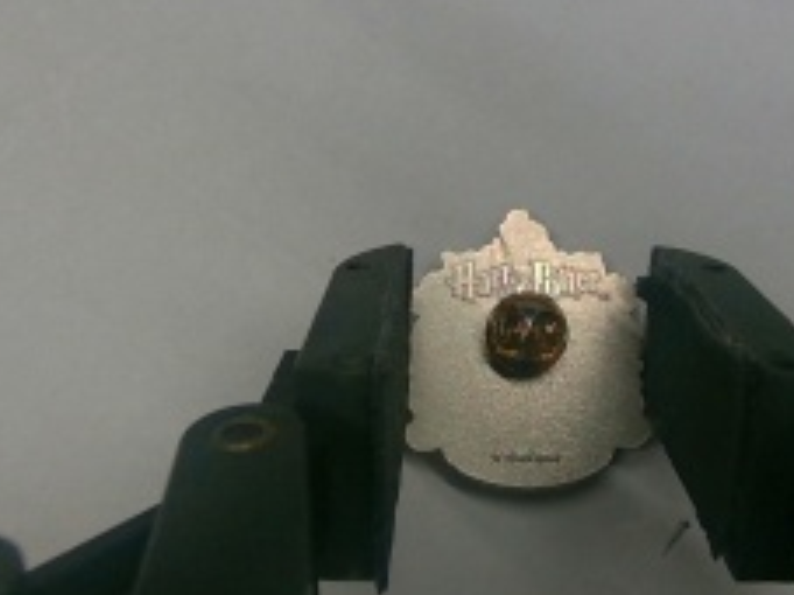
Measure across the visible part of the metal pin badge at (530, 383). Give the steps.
Real size ≈ 3.2 cm
Edge pixels: (525, 484), (538, 225)
Size in the image = √((538 - 525)² + (484 - 225)²) = 259 px
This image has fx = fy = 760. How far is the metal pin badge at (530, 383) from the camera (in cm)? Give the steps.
Distance from the camera = focal length · real size / size in the image = 760 · 3.2 / 259 = 9.4 cm
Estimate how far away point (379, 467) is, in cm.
7.1
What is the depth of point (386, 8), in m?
0.131
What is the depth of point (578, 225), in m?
0.117
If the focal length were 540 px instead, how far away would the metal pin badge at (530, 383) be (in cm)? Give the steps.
Distance from the camera = focal length · real size / size in the image = 540 · 3.2 / 259 = 6.7 cm
